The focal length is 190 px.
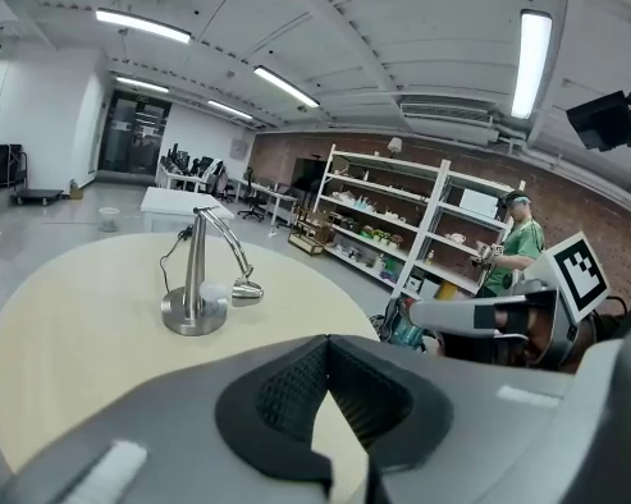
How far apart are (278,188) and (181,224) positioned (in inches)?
169.02

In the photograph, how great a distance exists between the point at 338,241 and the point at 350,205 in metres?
0.814

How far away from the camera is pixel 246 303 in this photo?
1.224 feet

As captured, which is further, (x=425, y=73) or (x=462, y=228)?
(x=462, y=228)

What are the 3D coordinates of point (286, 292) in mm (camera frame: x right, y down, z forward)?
(-97, 133, 628)

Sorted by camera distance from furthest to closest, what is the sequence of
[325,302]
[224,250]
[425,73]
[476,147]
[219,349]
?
[476,147] → [425,73] → [224,250] → [325,302] → [219,349]

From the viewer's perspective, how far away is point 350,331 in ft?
1.681

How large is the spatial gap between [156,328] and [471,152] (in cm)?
375.3

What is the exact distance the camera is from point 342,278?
9.082 feet

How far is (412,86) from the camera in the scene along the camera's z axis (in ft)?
6.336

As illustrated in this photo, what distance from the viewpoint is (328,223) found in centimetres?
352.3

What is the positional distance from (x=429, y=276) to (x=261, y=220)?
3833 millimetres

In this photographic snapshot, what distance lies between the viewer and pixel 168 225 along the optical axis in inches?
41.30

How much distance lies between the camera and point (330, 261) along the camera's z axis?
3.300m

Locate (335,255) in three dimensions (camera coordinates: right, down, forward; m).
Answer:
(0.386, 0.062, 3.650)

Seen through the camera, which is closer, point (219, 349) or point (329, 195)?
point (219, 349)

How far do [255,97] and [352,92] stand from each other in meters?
2.658

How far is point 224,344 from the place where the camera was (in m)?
0.358

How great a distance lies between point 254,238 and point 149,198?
2.261 meters

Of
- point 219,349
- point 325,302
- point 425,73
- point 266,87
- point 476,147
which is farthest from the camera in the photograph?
point 266,87

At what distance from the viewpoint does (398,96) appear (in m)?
2.189

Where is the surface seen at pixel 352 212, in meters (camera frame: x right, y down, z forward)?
(0.724, -0.767, 3.689)

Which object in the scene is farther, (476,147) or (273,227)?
(273,227)
